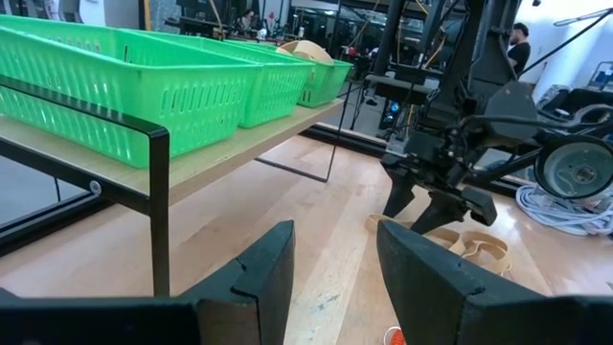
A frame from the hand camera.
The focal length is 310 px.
> What lateral offset do the fingertips have to make up to be aligned with the basket @ (177, 85)?
left by 7.7 cm
> How far forward of the tool tip is the basket @ (177, 85), along the tool axis?
6.6 cm
> Does pointing the jaws straight at the basket @ (177, 85) require an upward or a downward shift in the gripper camera image?
up
